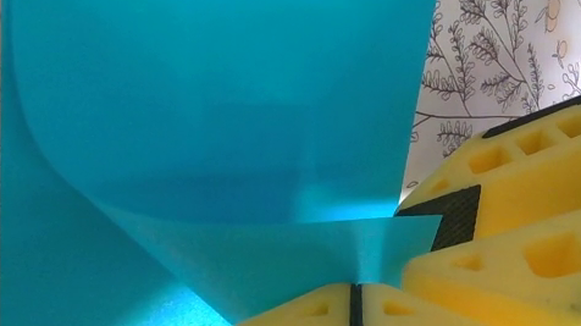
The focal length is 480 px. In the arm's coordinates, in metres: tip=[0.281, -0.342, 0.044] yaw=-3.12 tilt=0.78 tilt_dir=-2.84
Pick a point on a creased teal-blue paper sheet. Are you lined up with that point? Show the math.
Creased teal-blue paper sheet: pixel (219, 1)
Spot straight below the gripper: (275, 255)
Offset right in the picture ≈ -0.010 m
Offset up in the picture ≈ 0.058 m
Picture right, in the arm's axes = (cos(yaw), sin(yaw)) = (cos(-3.12), sin(-3.12)) = (-1.000, -0.022)
Picture up, in the arm's axes = (-sin(yaw), cos(yaw)) = (0.022, -1.000)
Move = offset right · picture right + offset up · picture up = -0.010 · (-1.000, -0.022) + 0.058 · (0.022, -1.000) = (0.011, -0.058) m
New position = tip + move = (0.281, -0.342) + (0.011, -0.058) = (0.292, -0.400) m
Length of the move = √(0.011² + (-0.058)²) = 0.059 m
Lined up (within 0.02 m)? 0.059 ≥ 0.02, so no
